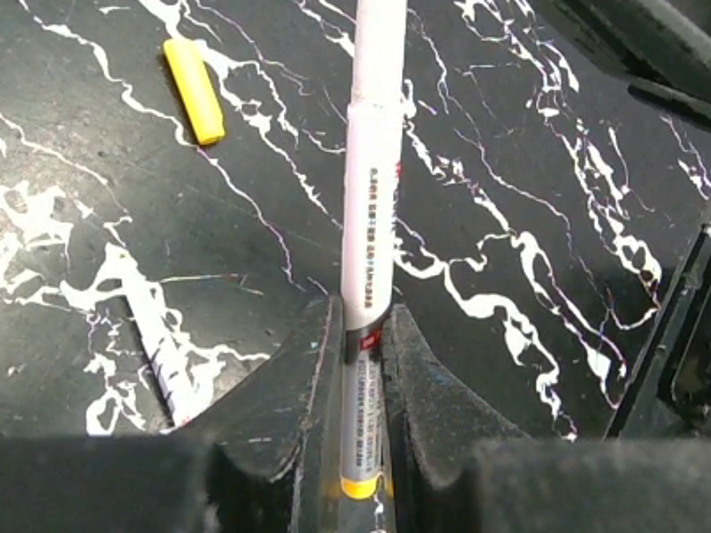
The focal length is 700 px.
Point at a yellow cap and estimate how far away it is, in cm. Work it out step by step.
Position in the image: (184, 60)
Opposite edges: (177, 40), (216, 142)
Apparent size = sqrt((216 - 177)^2 + (142 - 40)^2) = 109 px
Real size ≈ 4.3 cm
Distance = focal length * real size / apparent size = 700 * 4.3 / 109 = 27.6 cm
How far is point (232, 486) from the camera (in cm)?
4.2
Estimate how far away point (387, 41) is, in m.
0.11
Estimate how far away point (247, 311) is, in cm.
27.6
